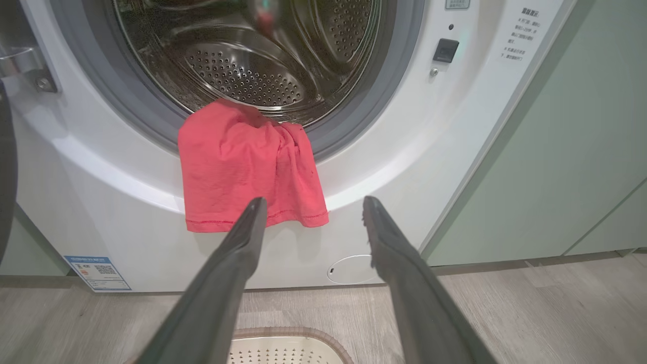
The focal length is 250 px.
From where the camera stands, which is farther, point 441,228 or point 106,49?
point 441,228

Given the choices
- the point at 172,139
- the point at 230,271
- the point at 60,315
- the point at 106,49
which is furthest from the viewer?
the point at 60,315

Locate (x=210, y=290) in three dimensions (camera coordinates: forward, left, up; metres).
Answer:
(0.068, 0.031, -0.032)

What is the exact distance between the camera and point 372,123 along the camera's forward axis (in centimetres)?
30.7

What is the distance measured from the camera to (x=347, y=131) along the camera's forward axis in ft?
1.005

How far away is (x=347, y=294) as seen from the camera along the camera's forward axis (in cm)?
53.8

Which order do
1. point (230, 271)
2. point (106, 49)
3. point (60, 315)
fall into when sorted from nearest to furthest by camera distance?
point (230, 271) → point (106, 49) → point (60, 315)

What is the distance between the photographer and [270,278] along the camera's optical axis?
1.543 ft

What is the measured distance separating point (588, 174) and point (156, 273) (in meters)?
0.760

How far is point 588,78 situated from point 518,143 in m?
0.107

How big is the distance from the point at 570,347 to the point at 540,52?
636 mm

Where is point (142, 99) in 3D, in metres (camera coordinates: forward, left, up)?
(0.266, 0.196, 0.083)

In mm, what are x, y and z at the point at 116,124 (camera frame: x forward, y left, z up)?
(265, 225, 56)

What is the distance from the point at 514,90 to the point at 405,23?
16.0cm

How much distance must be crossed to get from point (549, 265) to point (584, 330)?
188 millimetres

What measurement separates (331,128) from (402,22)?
5.19 inches

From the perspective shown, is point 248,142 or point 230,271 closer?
point 230,271

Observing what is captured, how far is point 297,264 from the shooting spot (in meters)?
0.450

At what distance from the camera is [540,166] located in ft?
1.224

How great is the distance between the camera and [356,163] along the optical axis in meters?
0.339

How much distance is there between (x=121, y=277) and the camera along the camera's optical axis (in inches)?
16.35

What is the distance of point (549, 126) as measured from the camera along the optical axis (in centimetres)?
32.6

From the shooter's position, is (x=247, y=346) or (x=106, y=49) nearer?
(x=106, y=49)
